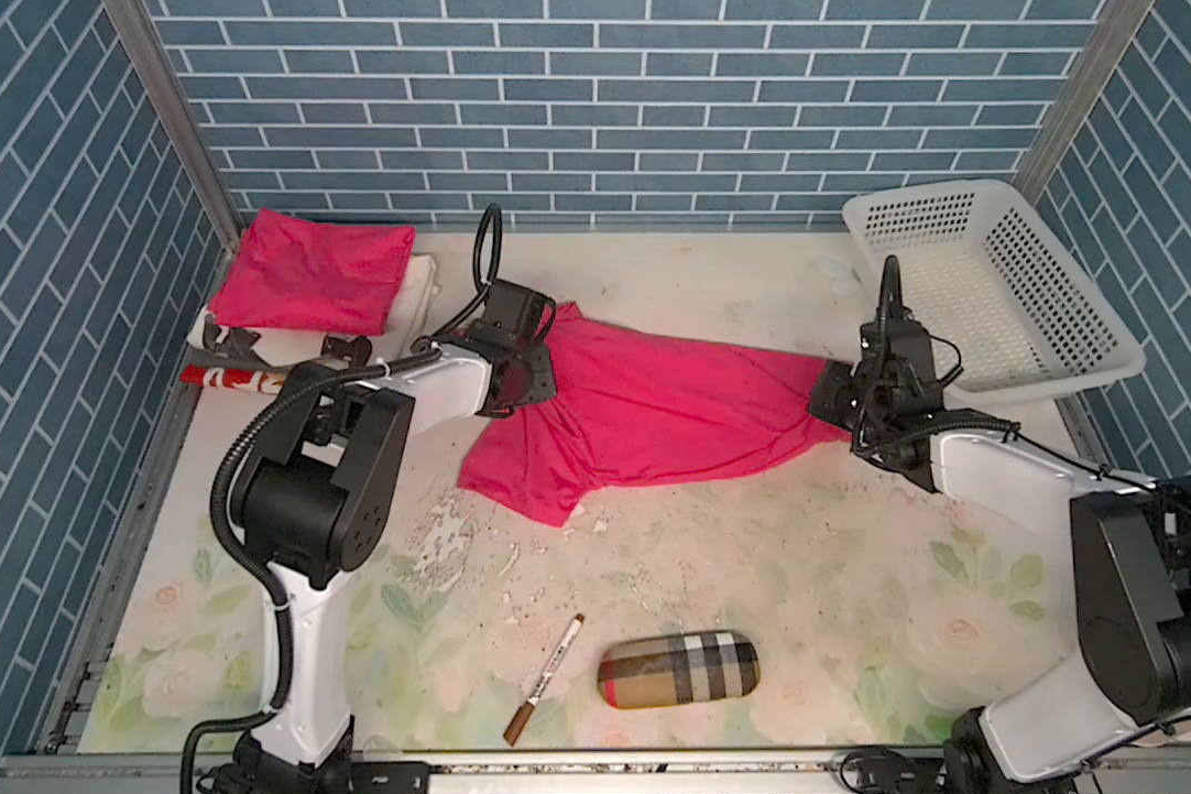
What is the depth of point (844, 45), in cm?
103.3
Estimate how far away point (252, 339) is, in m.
1.02
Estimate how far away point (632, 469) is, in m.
0.98
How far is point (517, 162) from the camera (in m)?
1.17
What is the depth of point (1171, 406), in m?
0.93
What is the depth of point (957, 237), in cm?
119.7
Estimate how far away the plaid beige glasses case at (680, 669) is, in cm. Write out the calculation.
Actual span: about 16.5 cm
Edge pixels: (598, 676), (761, 662)
Apparent span = sqrt((761 - 598)^2 + (676 - 662)^2) = 164 px
Focal length: about 810 px
Distance = focal length * actual span / apparent span = 810 * 16.5 / 164 = 81.5 cm
